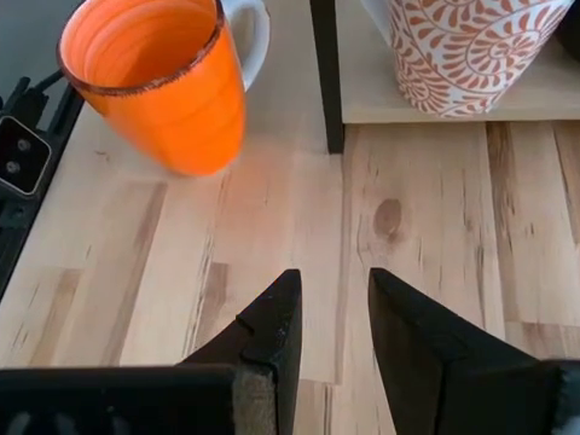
Along its own axes, the gripper should go toward the patterned orange-and-white mug located at (467, 42) by 0.063 metres right and 0.068 metres up.
Along its own axes, the gripper should go toward the orange mug located at (152, 67) by 0.107 metres left and 0.059 metres up.
Along its own axes, the gripper should go toward the pale handle located at (251, 64) by 0.043 metres left and 0.060 metres up.
The fingertips would come level with the pale handle located at (251, 64) after a forward move of 0.180 metres.
Ignoring sideways offset, the orange mug located at (152, 67) is ahead of the fingertips along the approach axis by 0.177 metres.
